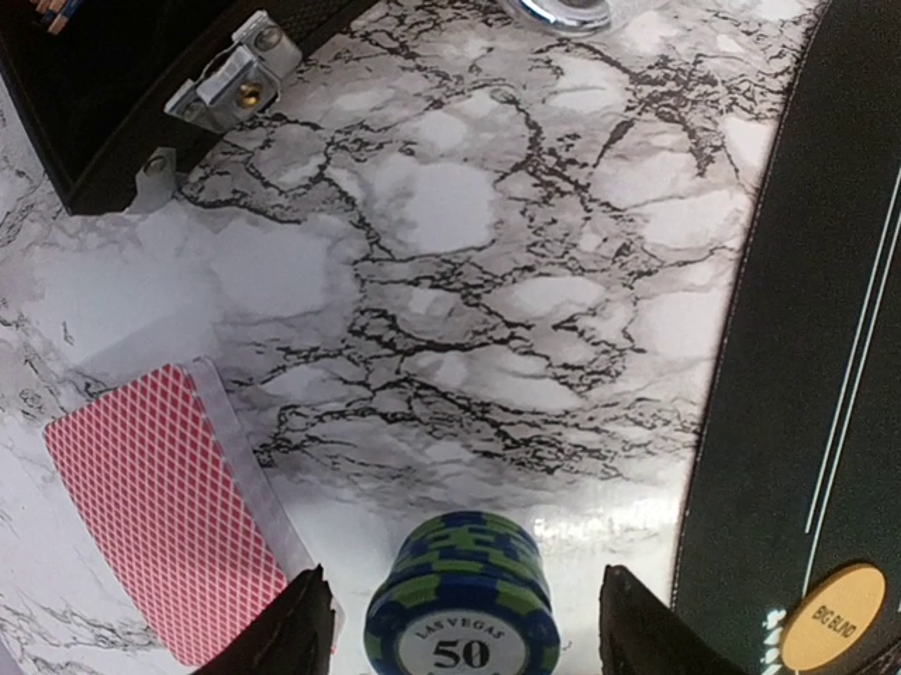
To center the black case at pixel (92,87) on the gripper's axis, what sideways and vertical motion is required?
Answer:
8.1 centimetres left and 10.9 centimetres up
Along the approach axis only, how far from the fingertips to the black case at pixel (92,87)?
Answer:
About 2.6 centimetres
